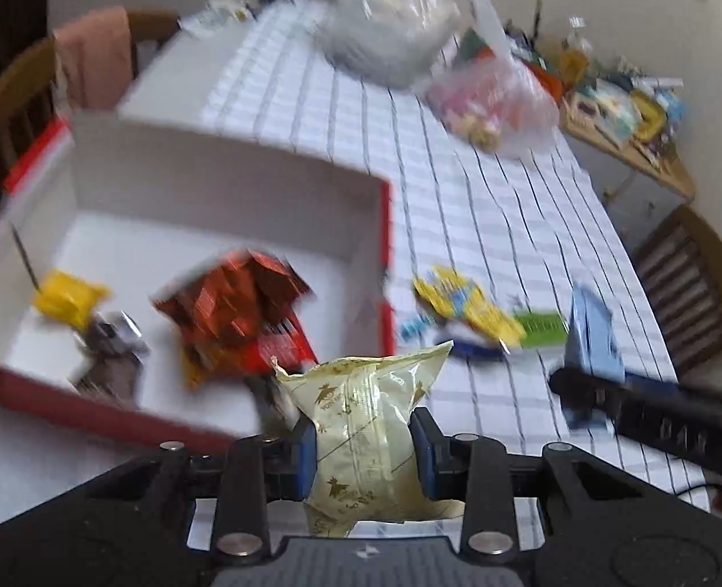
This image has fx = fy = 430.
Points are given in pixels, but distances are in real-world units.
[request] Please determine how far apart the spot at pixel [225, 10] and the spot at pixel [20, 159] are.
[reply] Somewhere around 48.6 centimetres.
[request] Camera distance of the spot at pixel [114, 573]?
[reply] Approximately 4.4 centimetres.
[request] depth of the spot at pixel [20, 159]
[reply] 50.8 centimetres, roughly.
